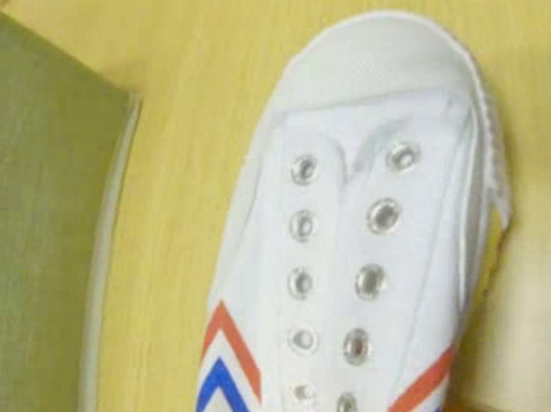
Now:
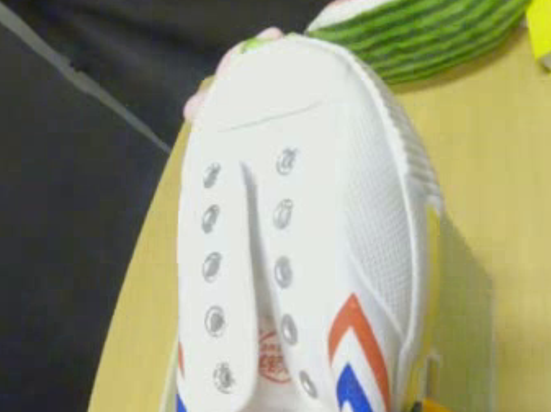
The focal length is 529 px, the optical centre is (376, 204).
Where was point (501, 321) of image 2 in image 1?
[122, 163]
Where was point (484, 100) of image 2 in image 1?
out of view
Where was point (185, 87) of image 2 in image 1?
out of view
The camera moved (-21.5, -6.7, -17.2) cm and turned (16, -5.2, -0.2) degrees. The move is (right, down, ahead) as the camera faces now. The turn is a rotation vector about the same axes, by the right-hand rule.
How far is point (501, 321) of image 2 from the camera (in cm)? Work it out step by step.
Match in image 1: (122, 163)
Lens distortion: too large to triangulate
Depth ~ 43.2 cm
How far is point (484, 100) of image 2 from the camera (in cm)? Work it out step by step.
Match in image 1: out of view, so can't triangulate
Depth ~ 60.8 cm
